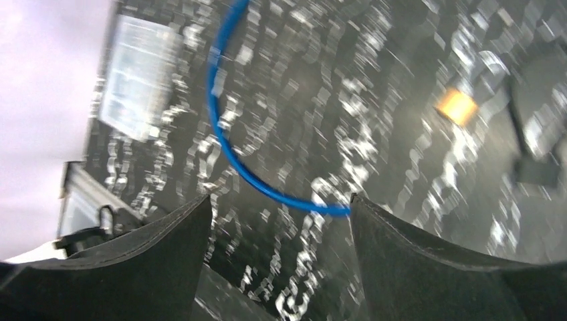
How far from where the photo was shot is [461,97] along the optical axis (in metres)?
0.297

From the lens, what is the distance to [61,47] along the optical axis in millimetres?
595

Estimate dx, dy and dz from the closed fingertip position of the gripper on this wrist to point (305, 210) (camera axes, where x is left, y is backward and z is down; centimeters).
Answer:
(-3.1, -24.3, 4.4)

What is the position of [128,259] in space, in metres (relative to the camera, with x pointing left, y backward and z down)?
(0.038, -0.071, 0.023)

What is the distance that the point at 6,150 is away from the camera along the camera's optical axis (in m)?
0.589

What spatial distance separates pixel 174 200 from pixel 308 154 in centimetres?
27.7

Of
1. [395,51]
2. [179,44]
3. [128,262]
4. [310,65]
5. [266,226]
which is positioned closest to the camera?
[128,262]

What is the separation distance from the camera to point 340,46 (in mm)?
371

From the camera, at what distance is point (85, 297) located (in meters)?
0.055

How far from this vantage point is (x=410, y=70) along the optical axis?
1.087 ft

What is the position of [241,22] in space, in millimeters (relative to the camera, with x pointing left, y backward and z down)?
(65, -447, -218)

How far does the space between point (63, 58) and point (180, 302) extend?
0.711 meters

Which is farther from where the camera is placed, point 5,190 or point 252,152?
point 5,190

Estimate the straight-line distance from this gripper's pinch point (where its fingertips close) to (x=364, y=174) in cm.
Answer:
23.2

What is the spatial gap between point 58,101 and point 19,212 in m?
0.272

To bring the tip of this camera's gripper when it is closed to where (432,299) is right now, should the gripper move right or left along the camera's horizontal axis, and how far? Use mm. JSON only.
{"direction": "right", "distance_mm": 37}

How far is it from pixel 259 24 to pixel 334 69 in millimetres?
144

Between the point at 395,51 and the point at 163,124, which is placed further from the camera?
the point at 163,124

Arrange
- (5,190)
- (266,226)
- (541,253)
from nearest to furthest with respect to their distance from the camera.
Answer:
1. (541,253)
2. (266,226)
3. (5,190)

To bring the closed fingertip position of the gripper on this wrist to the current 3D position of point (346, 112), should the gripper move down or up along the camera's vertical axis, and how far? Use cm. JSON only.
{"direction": "up", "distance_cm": 8.3}

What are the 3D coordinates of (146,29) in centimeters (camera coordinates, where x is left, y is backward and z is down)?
(23.7, -49.6, -23.1)

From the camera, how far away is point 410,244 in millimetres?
84

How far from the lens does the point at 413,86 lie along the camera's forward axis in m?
0.329

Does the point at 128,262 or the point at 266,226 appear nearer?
the point at 128,262

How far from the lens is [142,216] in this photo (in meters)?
0.568

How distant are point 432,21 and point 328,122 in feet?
0.528

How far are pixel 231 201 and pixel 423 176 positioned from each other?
27.9 cm
